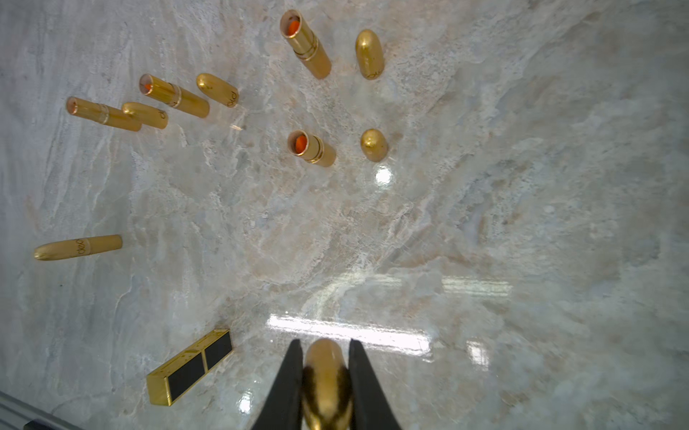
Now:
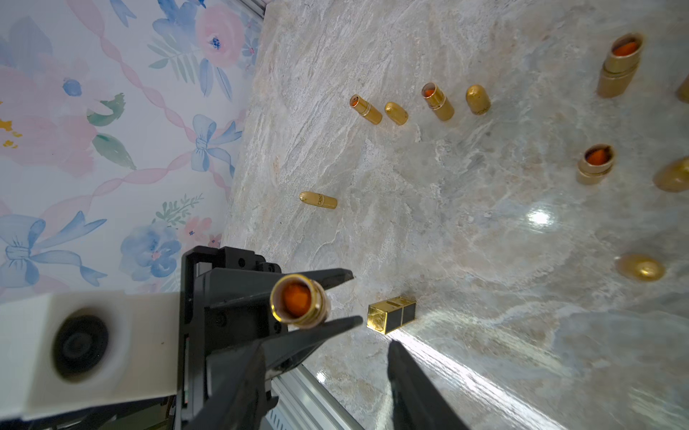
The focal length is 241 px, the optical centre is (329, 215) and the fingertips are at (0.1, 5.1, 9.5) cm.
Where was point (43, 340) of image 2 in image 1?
out of view
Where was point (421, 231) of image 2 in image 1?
[215, 249]
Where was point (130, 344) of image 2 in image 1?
out of view
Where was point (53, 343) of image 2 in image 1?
out of view
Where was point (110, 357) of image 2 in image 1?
out of view
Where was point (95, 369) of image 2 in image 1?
out of view
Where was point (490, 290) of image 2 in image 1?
[285, 293]
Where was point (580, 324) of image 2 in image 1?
[351, 299]
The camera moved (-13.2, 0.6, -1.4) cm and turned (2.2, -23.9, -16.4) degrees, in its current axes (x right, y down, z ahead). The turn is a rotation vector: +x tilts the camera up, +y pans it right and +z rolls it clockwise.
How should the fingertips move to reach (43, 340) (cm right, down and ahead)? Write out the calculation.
Match in image 1: out of view, so can't triangulate
Estimated depth: about 7.8 cm
Right of the camera: about -9.3 cm
Down from the camera: about 3.8 cm
From the fingertips = (right, down, depth) - fingertips = (-9.3, 3.8, 7.8) - (0.1, 5.1, 9.5) = (-9.4, -1.3, -1.7) cm
Is that point where the fingertips would close? no
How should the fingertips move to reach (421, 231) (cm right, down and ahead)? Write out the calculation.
Match in image 1: (215, 249)
Lens distortion: small
With the camera's turn undone = (215, 249) rotated by (-2.2, 23.9, 16.4) degrees = (316, 238)
Shift in x = 316 - 421 = -105 px
Pixels from centre = 316 - 329 = -13 px
Depth = (focal length * move right - pixels from centre * move ahead) / shift = (241 * (-13.2) - (-13) * (-1.4)) / (-105) = (-3181.2 - 18.2) / (-105) = -3199.4 / (-105) = 30.5 cm
Right of the camera = (x - centre x) * depth / focal length = (421 - 329) * 30.5 / 241 = 11.6 cm
Down from the camera = (y - centre y) * depth / focal length = (231 - 215) * 30.5 / 241 = 2.0 cm
From the fingertips = (right, down, depth) - fingertips = (11.6, 2.0, 30.5) - (0.1, 5.1, 9.5) = (11.5, -3.1, 21.0) cm
Is that point where the fingertips would close? no
